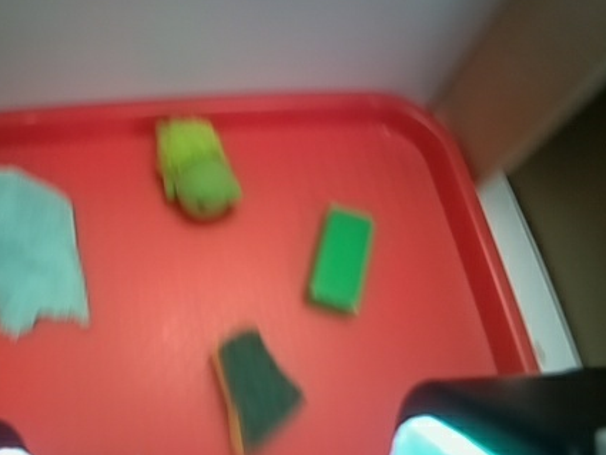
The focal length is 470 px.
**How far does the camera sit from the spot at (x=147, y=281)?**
About 271 mm.

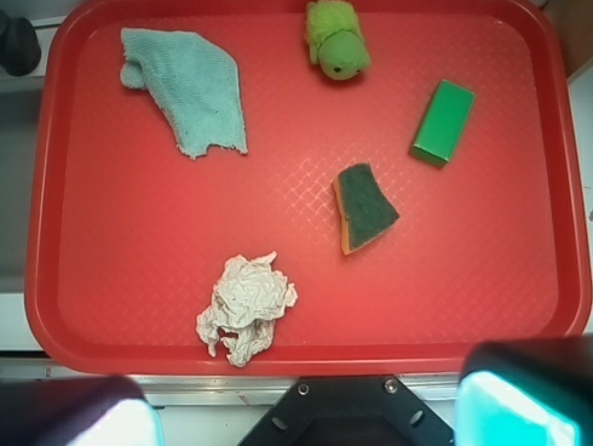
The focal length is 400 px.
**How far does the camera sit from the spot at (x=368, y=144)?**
About 320 mm.

